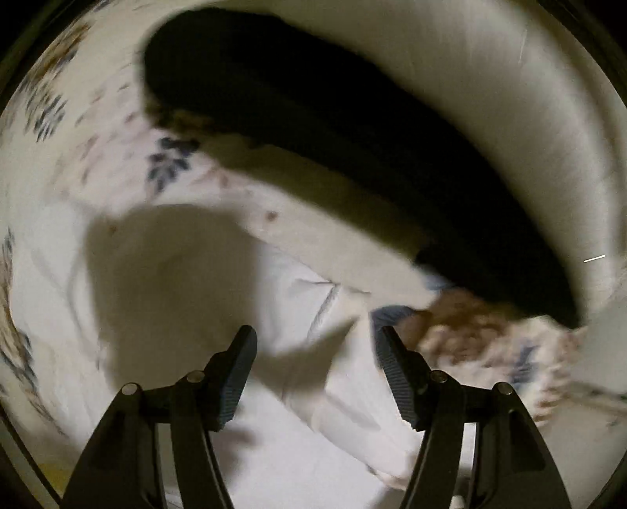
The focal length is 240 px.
distance camera to the spot at pixel (226, 142): 12.6 cm
depth reading for the spot at pixel (327, 209): 13.6 cm
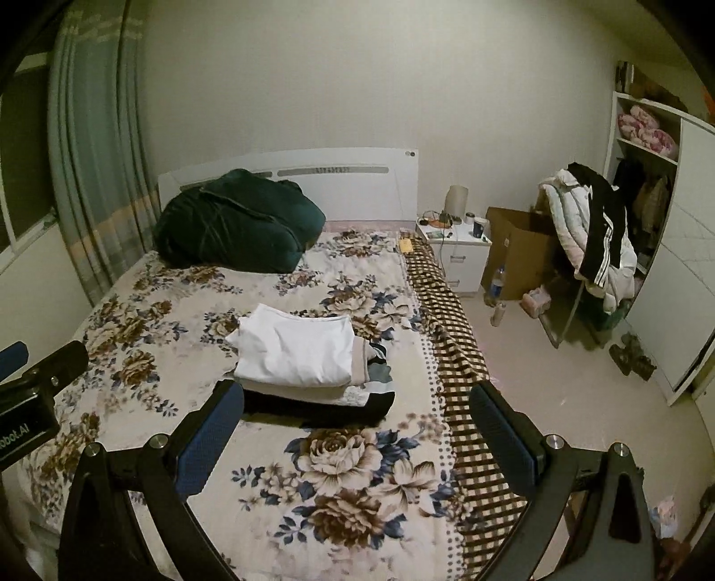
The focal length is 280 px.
distance camera to the spot at pixel (232, 454): 57.5 cm
depth reading for the spot at pixel (364, 200): 159.2 cm
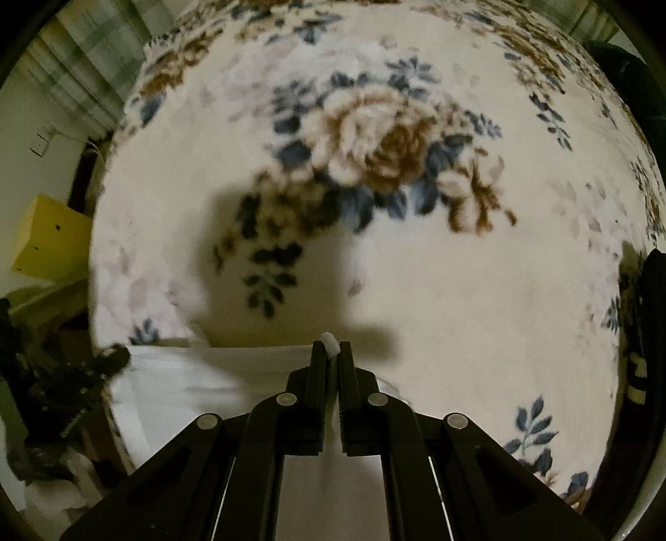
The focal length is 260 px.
distance camera to the spot at pixel (468, 90): 15.9 cm
depth reading for the spot at pixel (413, 167): 14.9 cm
